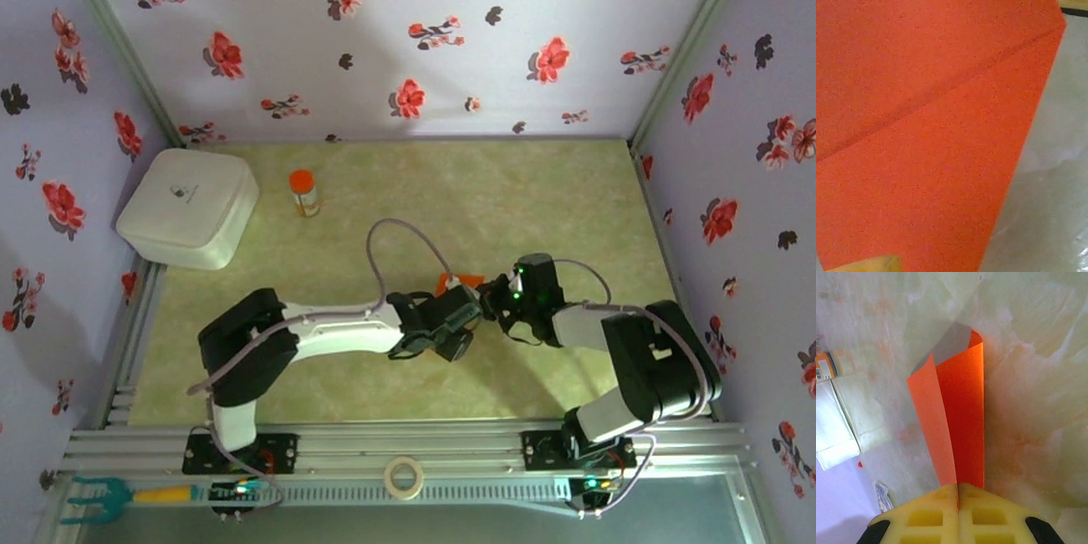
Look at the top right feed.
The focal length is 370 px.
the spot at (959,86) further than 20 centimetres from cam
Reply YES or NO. NO
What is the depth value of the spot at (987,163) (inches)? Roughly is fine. 5
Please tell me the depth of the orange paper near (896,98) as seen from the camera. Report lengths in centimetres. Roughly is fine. 13
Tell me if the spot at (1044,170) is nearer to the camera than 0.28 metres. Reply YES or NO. YES
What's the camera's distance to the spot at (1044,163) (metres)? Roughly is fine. 0.13
